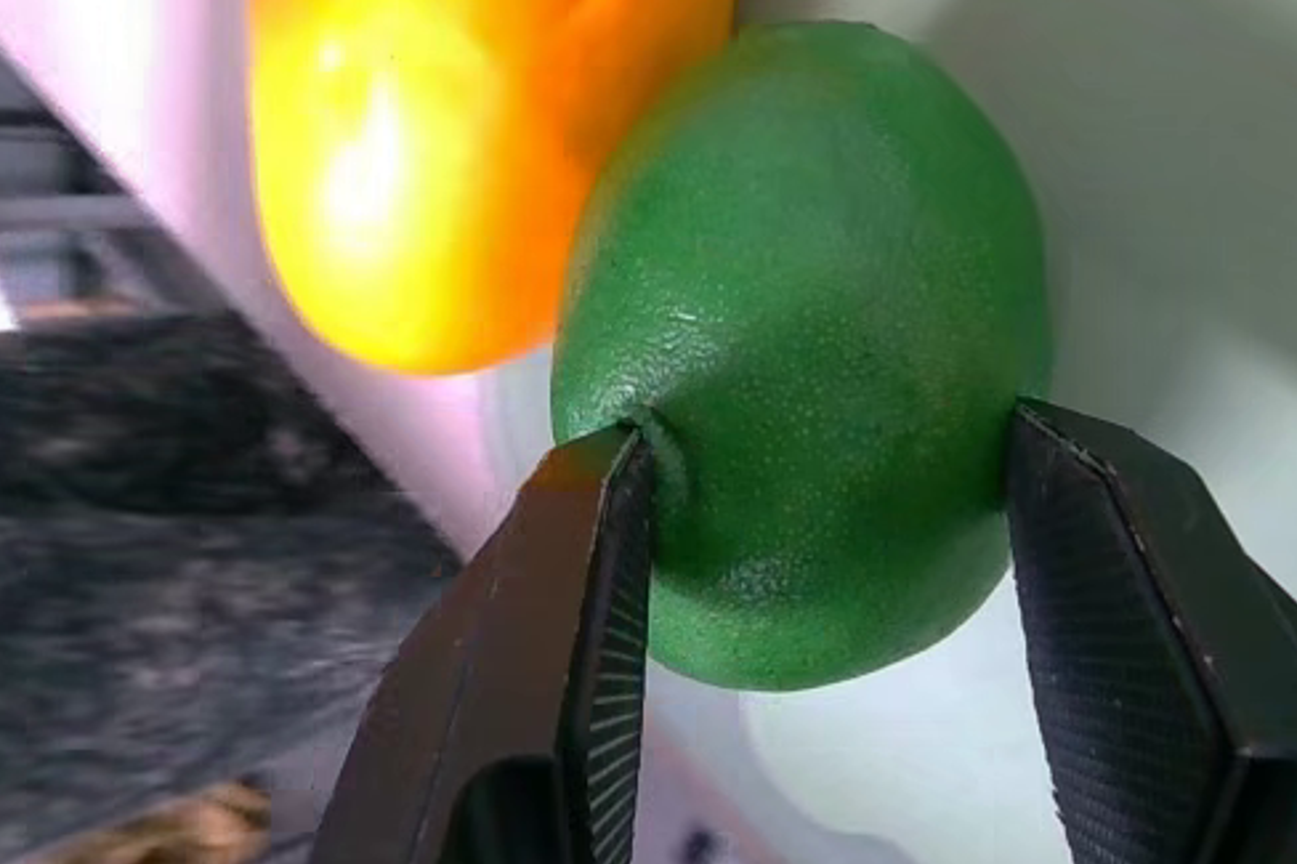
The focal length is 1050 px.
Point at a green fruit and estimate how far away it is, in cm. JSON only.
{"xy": [806, 291], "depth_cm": 8.9}
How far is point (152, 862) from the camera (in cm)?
89.4
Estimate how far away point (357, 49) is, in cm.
12.2
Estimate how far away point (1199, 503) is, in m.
0.073
